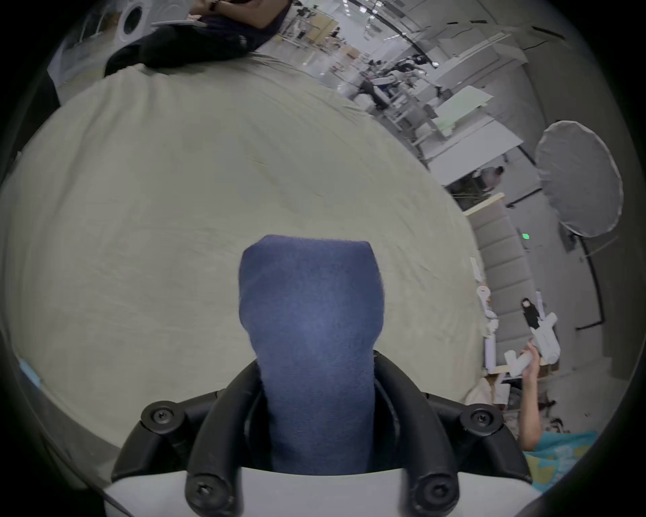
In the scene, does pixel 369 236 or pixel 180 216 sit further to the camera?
pixel 369 236

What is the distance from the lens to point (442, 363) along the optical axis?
39.3cm

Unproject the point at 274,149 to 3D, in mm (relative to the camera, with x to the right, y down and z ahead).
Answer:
(-94, -214, 325)

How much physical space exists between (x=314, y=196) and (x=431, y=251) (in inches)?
16.83

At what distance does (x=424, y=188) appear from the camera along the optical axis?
773 millimetres

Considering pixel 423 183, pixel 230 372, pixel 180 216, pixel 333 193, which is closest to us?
pixel 230 372

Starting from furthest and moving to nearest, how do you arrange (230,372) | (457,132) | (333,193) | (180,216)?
(457,132), (333,193), (180,216), (230,372)

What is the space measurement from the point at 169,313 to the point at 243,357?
0.311 feet

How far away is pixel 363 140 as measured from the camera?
0.582m

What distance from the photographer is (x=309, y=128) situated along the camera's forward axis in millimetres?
421

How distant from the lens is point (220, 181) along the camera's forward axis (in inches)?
9.42

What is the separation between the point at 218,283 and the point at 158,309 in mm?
77

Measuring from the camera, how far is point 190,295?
0.174 m

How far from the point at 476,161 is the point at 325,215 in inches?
125.27

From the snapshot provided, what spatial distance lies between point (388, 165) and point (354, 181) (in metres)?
0.287

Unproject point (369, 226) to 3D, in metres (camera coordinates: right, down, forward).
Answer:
(0.097, -0.071, 0.394)

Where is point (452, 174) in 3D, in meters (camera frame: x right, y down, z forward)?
(2.078, -1.371, 2.443)

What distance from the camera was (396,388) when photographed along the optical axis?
6.1 cm

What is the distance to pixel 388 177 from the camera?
0.562m

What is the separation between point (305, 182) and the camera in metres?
0.335

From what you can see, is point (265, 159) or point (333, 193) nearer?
point (265, 159)

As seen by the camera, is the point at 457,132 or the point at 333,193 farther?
the point at 457,132

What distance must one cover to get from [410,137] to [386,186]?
431.2 cm
